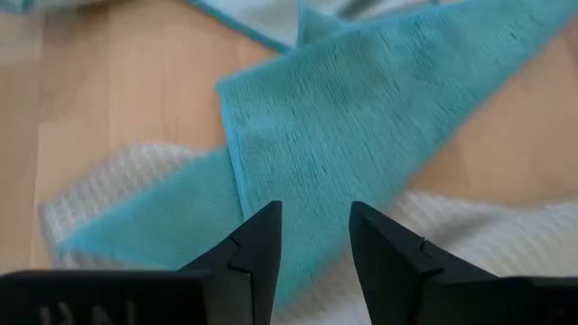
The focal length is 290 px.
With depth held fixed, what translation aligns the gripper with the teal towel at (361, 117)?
3.7cm right and 1.8cm up to line up with the teal towel at (361, 117).

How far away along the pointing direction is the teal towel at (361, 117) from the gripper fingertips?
That'd be 10.0cm.

